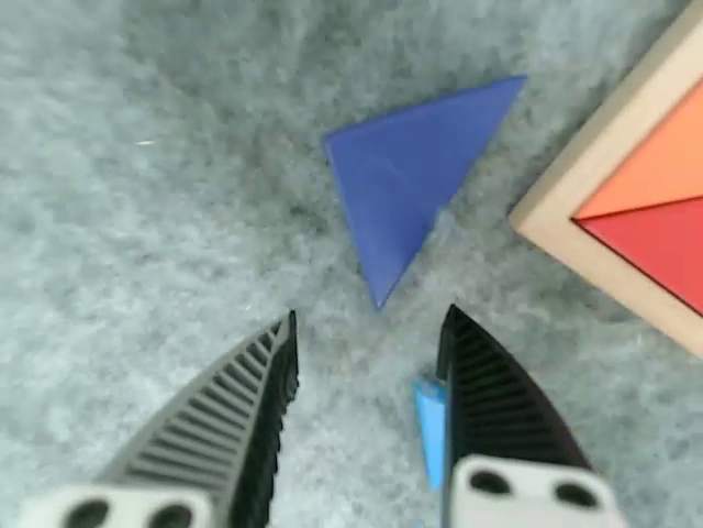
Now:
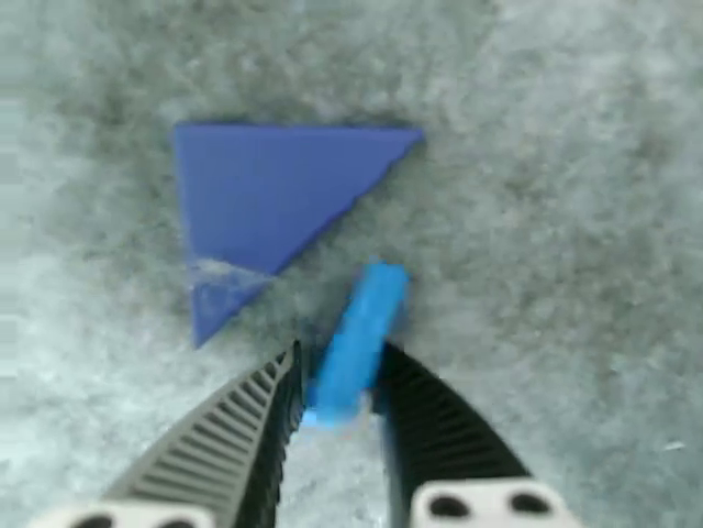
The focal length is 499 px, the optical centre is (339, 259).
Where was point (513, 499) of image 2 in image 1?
on the gripper
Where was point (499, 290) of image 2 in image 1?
hidden
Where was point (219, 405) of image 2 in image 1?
on the gripper
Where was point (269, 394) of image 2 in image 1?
on the gripper
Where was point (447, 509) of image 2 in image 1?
on the gripper
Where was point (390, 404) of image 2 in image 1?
on the gripper
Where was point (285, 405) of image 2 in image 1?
on the gripper
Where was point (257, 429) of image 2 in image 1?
on the gripper
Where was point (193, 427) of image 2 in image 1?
on the gripper
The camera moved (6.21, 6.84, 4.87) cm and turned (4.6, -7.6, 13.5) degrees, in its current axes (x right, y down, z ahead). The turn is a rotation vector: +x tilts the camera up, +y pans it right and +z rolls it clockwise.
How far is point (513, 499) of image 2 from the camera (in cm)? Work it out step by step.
Match in image 1: it moves with the camera, so can't triangulate
Estimated depth ≈ 7.2 cm
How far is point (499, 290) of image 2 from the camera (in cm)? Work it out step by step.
Match in image 1: hidden, so can't triangulate
Estimated depth ≈ 11.4 cm
